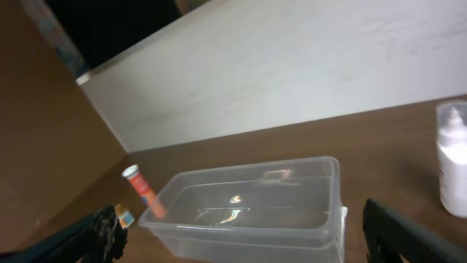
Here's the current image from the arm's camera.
Along the gripper's pointing direction, the white bottle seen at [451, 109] lies ahead of the fingertips by 0.176 meters.
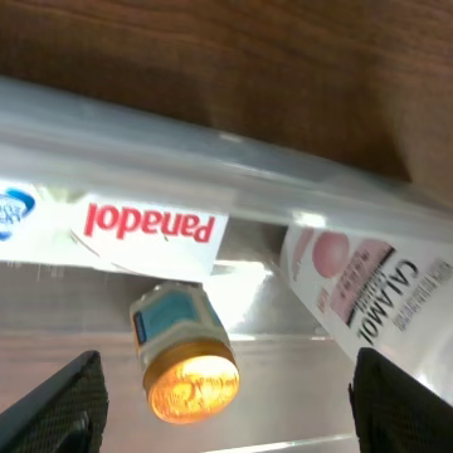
Along the gripper's pointing direction, the white bottle seen at [409, 297] lies ahead of the fingertips by 0.041 meters.
